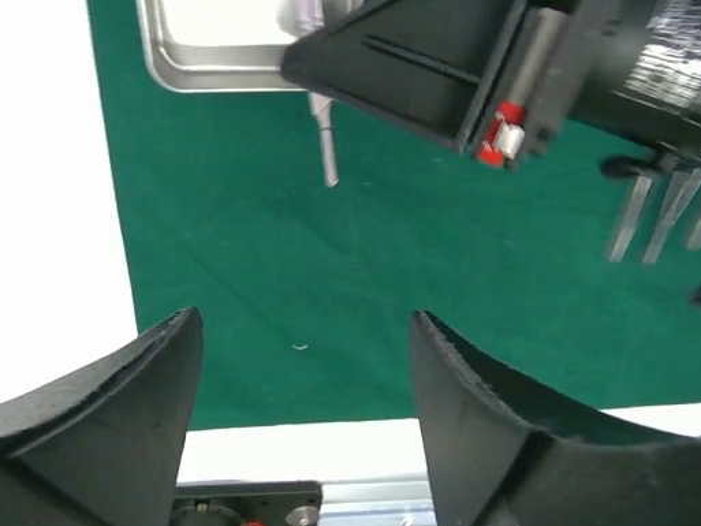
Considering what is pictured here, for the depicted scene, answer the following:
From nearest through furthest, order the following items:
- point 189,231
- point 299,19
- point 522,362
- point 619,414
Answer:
point 299,19
point 189,231
point 522,362
point 619,414

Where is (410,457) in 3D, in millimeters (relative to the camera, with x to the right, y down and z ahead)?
(50, 161, 450)

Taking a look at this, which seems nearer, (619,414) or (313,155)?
(313,155)

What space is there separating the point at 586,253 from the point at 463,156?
115 millimetres

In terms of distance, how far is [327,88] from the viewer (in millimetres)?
206

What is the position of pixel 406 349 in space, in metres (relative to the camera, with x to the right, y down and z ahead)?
(0.038, 0.059, 0.372)

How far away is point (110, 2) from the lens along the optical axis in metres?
0.223

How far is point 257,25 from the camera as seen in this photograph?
0.785ft

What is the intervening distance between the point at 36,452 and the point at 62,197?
0.243 m

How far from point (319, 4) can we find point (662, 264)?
0.280 meters

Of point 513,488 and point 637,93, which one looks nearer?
point 513,488

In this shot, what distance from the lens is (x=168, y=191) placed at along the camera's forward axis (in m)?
0.277

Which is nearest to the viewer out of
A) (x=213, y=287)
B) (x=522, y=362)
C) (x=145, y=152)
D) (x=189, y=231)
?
(x=145, y=152)

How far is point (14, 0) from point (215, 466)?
1.112 ft

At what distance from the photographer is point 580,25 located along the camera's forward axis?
0.159 m

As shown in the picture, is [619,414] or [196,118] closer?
[196,118]

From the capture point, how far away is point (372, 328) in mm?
356

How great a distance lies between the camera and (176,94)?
9.83 inches

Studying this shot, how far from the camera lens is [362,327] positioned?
13.92 inches

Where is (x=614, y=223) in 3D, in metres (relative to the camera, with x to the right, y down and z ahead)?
(0.162, -0.024, 0.337)

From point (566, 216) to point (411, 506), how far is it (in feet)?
1.025

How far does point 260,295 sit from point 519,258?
163 millimetres

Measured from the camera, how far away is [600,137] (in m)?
0.301
